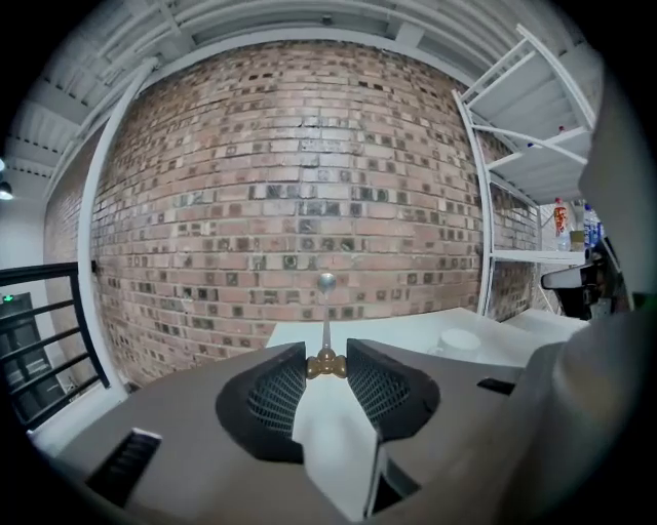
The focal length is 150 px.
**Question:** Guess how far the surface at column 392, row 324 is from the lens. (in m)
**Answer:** 0.505

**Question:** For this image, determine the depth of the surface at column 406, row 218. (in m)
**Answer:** 0.544

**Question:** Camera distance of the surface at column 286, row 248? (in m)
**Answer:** 0.512

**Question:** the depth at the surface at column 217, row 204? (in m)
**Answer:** 0.480

